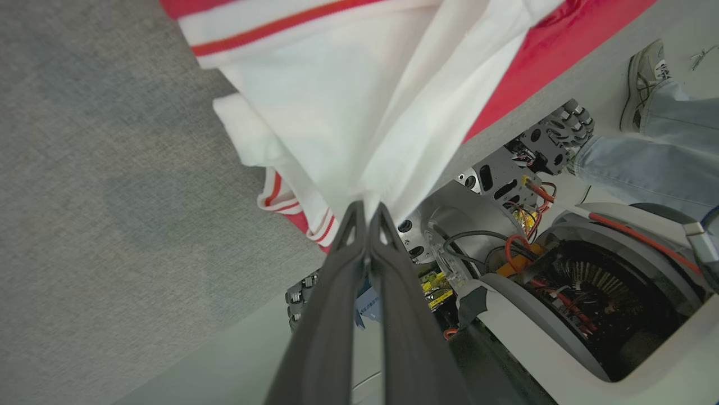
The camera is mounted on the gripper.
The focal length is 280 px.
The spot at pixel (436,56) sits 12 cm from the camera.
The vector from the spot at pixel (436,56) to the spot at pixel (185,129) has a length of 12 cm.
distance from the spot at pixel (148,349) to the white cloth near (360,112) is roughly 20 cm
Relative to the camera, the spot at pixel (148,349) is deeper than the spot at pixel (62,287) by 4 cm.
Seen from the camera, the white cloth near (360,112) lies at a depth of 13 cm.
Of the two, the spot at pixel (615,17) and the spot at pixel (433,129), the farther is the spot at pixel (615,17).
